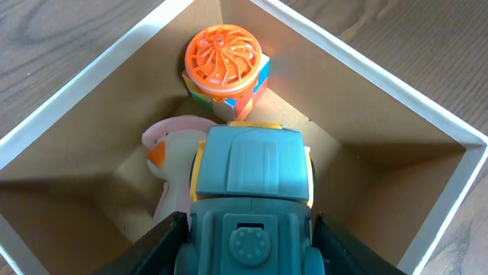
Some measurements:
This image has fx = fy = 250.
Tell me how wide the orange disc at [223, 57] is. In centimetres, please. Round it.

Approx. 5 cm

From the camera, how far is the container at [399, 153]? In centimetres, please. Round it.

Approx. 17 cm

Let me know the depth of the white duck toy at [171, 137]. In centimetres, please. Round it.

Approx. 16 cm

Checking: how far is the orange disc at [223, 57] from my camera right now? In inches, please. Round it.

Approx. 6 in

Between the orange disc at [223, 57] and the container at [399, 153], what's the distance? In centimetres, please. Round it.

Approx. 13 cm

